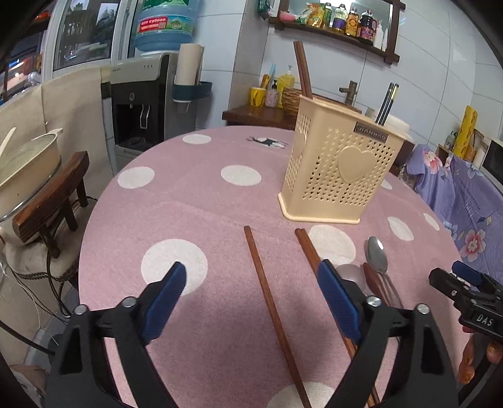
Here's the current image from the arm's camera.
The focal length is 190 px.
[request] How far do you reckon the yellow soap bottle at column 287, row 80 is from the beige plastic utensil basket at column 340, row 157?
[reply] 96.8 cm.
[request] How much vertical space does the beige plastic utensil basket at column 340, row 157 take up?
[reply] 15.0 cm.
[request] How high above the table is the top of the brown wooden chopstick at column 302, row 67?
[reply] 21.8 cm.
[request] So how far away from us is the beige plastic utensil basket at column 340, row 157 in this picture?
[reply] 19.7 cm.
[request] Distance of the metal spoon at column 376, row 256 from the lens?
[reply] 21.2 cm.
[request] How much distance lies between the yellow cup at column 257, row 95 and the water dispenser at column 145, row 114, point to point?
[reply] 58.2 cm.
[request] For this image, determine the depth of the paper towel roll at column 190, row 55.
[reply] 47.5 cm.
